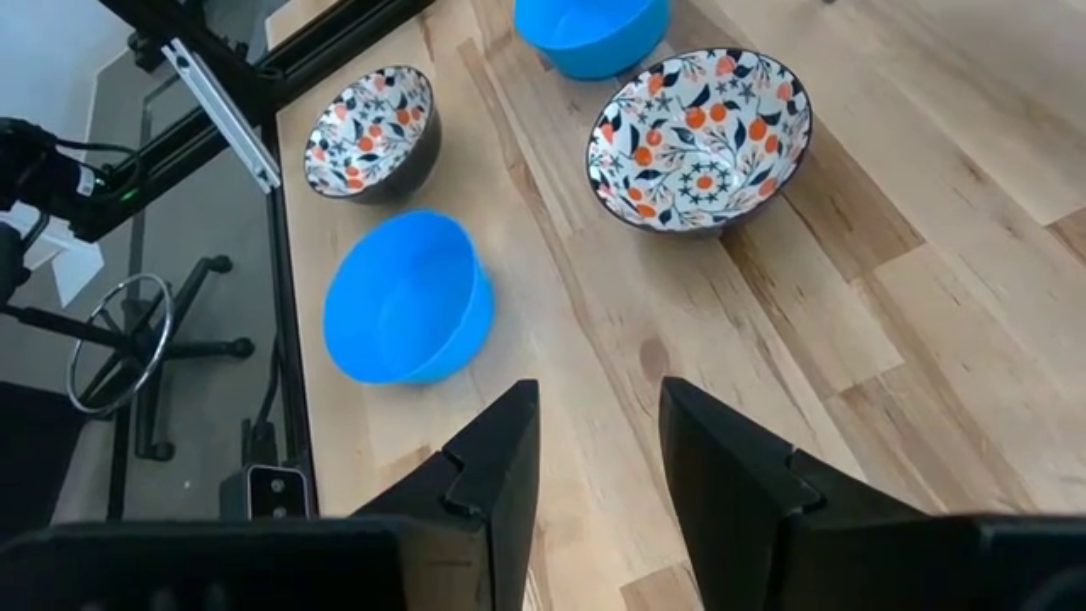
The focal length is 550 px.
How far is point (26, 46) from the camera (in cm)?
291.7
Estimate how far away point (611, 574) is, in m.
0.284
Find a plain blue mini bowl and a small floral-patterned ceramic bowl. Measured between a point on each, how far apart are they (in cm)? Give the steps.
Plain blue mini bowl: pixel (409, 302), depth: about 40.7 cm
Small floral-patterned ceramic bowl: pixel (699, 141), depth: about 34.6 cm
Gap across the image: about 22.3 cm
Depth gap = 40.7 - 34.6 = 6.1 cm
Total distance = sqrt(gap across the image^2 + depth gap^2) = sqrt(22.3^2 + 6.1^2) = 23.1 cm
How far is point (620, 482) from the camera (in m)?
0.300
